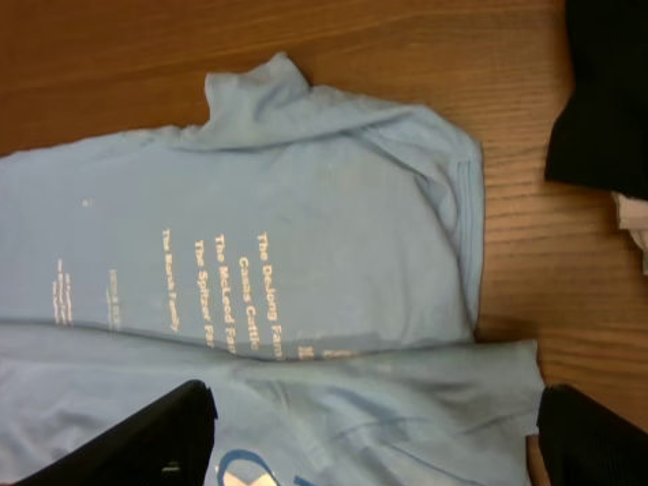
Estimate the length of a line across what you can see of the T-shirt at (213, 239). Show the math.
Actual span ≈ 21.8 cm
Edge pixels: (213, 75), (213, 347)
Apparent span = 347 - 75 = 272 px
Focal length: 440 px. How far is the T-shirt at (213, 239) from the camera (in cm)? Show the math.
Depth = focal length · actual span / apparent span = 440 · 21.8 / 272 = 35.3 cm
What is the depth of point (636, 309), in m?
0.279
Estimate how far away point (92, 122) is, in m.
0.407
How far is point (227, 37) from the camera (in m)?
0.368
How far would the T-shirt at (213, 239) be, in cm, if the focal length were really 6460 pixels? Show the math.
Depth = focal length · actual span / apparent span = 6460 · 21.8 / 272 = 517.8 cm
